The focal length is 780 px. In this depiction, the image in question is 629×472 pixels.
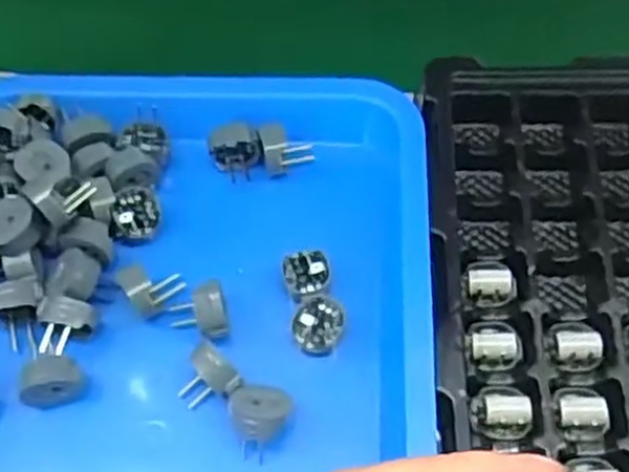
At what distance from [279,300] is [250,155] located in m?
0.091

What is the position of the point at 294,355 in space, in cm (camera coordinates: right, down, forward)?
(-1.0, 5.9, 38.8)

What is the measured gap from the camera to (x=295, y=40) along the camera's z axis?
904mm

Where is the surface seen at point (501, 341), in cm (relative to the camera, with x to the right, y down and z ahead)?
(8.9, 5.0, 36.8)

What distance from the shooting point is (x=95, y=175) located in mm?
422

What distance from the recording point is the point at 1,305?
38.4cm

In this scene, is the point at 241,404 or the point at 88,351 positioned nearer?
the point at 241,404

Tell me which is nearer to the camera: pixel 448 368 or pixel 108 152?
pixel 448 368

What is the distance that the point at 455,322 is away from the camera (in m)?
0.365

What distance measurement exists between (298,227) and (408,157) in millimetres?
69

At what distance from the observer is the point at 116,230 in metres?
0.413

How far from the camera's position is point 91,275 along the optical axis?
401 mm

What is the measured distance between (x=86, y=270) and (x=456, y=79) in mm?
223

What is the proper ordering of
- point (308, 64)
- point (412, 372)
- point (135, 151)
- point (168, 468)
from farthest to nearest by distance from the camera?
point (308, 64) → point (135, 151) → point (168, 468) → point (412, 372)

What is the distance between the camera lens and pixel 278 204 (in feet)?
1.401

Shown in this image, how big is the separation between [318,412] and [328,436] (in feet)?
0.041

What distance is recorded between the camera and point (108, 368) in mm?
396

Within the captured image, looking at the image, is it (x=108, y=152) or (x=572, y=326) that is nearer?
(x=572, y=326)

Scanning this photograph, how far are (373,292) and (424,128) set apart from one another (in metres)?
0.093

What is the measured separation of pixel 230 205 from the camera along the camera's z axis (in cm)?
42.9

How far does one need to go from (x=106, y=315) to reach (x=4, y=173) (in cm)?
9.2

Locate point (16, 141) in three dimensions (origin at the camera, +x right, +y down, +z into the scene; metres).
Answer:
(-0.157, -0.050, 0.415)

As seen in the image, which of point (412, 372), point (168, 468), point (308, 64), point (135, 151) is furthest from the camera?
point (308, 64)
